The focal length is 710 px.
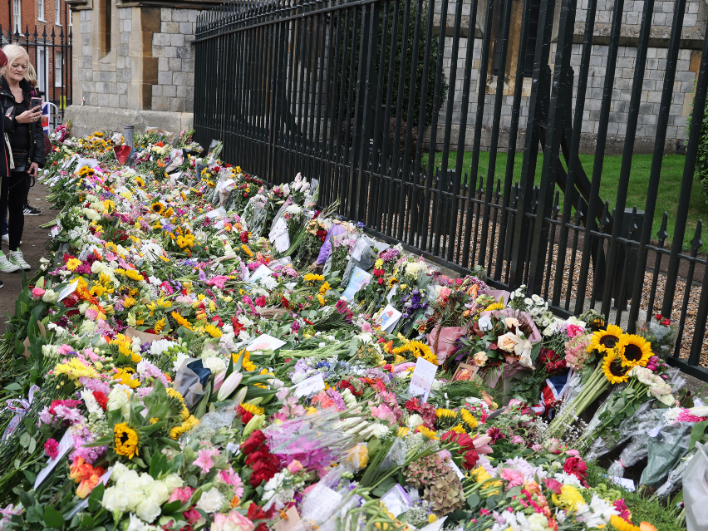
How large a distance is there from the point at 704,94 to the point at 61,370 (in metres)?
2.97

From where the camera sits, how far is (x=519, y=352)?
12.4 feet

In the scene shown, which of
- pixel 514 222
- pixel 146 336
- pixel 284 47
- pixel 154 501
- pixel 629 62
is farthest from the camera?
pixel 629 62

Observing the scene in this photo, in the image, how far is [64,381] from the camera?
2.79 metres

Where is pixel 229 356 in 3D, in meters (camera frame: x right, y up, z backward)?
(-0.58, -0.43, -3.27)

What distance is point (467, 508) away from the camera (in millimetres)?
2734

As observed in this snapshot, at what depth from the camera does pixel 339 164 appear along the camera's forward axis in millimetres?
6535

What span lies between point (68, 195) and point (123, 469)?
556cm

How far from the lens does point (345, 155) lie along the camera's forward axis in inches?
252

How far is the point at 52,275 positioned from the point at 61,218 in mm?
1238

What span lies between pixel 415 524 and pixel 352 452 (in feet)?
1.06

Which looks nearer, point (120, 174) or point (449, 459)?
point (449, 459)

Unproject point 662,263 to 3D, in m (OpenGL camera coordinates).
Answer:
(3.36, 0.03, -8.16)

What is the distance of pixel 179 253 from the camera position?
5991 mm

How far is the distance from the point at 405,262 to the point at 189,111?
9.36m

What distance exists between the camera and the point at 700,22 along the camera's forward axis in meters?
19.0

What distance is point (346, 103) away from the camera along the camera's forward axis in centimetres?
641

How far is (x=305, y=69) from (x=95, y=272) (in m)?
3.72

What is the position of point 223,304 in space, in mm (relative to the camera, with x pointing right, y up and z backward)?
(-881, -263, -4733)

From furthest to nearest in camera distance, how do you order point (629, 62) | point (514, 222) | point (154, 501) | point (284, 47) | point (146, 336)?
point (629, 62)
point (284, 47)
point (514, 222)
point (146, 336)
point (154, 501)

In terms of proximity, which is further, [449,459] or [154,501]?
[449,459]

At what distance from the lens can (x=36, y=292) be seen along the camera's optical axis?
3734 mm
